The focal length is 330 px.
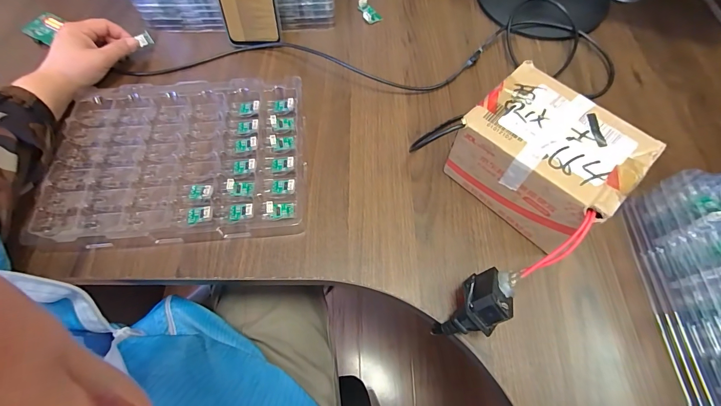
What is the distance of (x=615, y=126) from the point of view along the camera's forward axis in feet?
0.988

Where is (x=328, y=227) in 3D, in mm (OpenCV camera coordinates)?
(-34, 27, 360)

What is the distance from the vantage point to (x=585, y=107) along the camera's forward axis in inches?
12.19

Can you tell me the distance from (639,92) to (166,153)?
1.984 feet

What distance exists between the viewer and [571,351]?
30.6 cm

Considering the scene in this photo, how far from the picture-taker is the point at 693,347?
29.7cm

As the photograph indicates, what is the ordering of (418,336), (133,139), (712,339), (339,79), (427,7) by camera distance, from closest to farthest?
1. (712,339)
2. (133,139)
3. (339,79)
4. (427,7)
5. (418,336)

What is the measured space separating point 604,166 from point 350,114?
0.891ft

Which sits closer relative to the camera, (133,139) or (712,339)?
(712,339)

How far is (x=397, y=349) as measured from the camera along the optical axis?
101.9cm

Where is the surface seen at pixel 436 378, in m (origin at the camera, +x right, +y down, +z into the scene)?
(0.216, 0.501, 0.959)

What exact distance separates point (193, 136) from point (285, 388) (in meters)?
0.299

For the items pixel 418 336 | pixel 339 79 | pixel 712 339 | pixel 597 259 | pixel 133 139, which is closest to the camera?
pixel 712 339

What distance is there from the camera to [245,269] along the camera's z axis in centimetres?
33.6

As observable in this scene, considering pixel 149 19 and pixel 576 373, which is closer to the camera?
pixel 576 373

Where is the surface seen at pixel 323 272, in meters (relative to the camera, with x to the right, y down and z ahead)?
(-0.037, 0.070, 0.337)

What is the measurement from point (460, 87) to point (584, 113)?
17.8 centimetres

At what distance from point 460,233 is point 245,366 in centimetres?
24.9

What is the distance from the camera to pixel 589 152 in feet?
0.949

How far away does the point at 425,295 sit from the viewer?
33.0 centimetres

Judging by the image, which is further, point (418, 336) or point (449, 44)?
point (418, 336)

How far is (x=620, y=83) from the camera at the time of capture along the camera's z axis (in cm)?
45.0

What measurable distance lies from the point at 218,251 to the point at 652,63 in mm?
619
